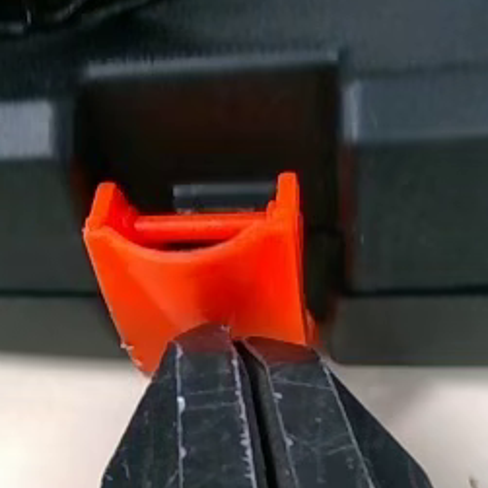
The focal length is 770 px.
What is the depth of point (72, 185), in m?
0.108
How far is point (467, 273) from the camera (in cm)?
11.0
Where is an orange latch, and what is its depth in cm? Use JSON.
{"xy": [195, 259], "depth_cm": 10.7}
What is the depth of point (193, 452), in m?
0.071
